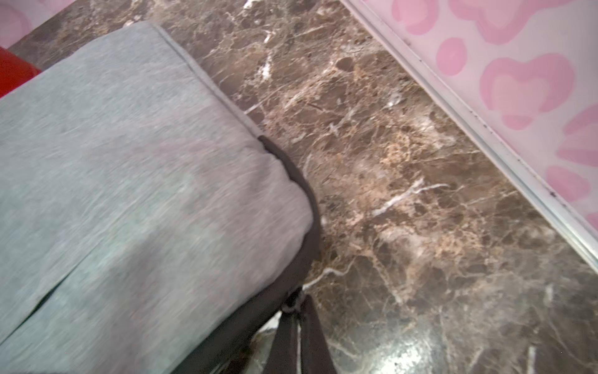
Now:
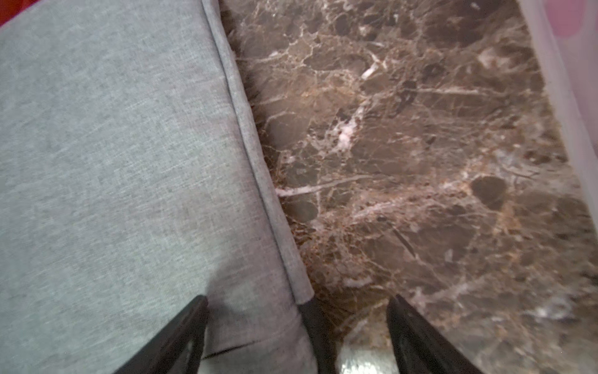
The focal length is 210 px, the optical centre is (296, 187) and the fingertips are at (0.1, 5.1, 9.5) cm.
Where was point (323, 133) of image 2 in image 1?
[253, 76]
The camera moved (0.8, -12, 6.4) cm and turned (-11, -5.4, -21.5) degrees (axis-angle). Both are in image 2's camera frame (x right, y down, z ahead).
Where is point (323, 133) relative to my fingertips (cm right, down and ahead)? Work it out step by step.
Match in image 1: (253, 76)
Lens distortion: small, but non-square pixels can throw off triangulation
Depth ≈ 12.9 cm
Right of the camera ≈ 1.6 cm
Down from the camera ≈ -3.1 cm
Offset = (right, down, depth) − fingertips = (1.6, -3.1, 12.9) − (0.1, 5.1, 9.5) = (1.5, -8.2, 3.4) cm
Is that point where the fingertips would close? no
